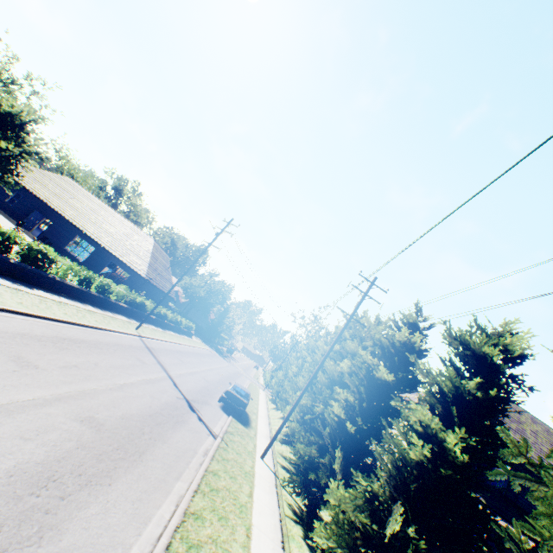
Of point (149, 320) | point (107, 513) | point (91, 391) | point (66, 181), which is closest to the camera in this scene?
point (107, 513)

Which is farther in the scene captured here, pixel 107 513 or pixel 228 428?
pixel 228 428

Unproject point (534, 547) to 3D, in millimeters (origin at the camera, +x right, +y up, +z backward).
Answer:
(11500, -12078, -12328)

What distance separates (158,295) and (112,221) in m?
10.7

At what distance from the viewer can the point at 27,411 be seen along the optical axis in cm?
621

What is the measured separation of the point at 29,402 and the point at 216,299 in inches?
2367

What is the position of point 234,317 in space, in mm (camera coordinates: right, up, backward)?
(-11471, -11235, -75688)

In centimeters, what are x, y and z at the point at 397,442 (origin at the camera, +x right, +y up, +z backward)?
(315, -434, -722)

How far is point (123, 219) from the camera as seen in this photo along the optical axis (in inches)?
1414

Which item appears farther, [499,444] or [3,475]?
[499,444]

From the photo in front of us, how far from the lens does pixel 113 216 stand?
3516 centimetres

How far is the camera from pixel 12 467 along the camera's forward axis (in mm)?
4797

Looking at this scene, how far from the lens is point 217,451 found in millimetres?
11086

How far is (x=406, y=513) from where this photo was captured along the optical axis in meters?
6.74

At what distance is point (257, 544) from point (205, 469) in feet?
8.65

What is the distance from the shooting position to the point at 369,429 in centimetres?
1245

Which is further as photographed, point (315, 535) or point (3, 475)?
point (315, 535)

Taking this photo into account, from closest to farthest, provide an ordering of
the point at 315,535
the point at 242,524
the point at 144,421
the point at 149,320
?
the point at 315,535 → the point at 242,524 → the point at 144,421 → the point at 149,320

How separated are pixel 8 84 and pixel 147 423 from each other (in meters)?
78.0

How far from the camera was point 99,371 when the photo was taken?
10570 millimetres

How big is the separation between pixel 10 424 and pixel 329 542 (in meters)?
7.58

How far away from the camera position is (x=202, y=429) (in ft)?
40.9

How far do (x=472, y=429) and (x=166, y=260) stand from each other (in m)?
38.3
